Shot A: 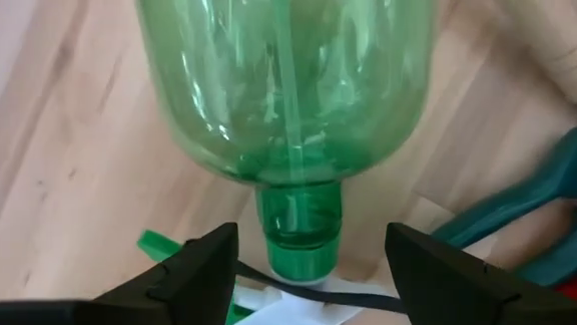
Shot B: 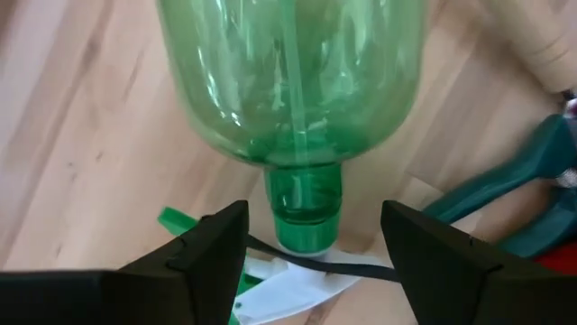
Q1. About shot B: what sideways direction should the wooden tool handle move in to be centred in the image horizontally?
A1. left

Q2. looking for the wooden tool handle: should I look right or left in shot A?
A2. right

